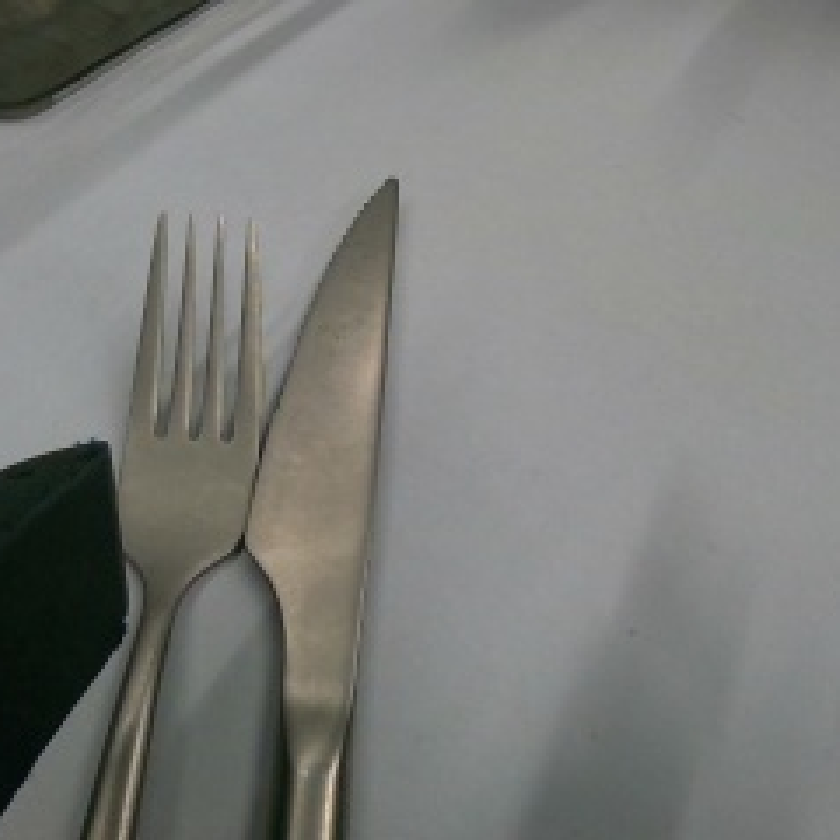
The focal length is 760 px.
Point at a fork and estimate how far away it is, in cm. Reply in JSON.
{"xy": [190, 463], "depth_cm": 13.5}
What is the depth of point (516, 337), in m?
0.164
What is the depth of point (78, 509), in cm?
7.5
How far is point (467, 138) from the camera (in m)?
0.203
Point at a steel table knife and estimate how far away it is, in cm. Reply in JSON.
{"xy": [316, 470], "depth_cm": 13.6}
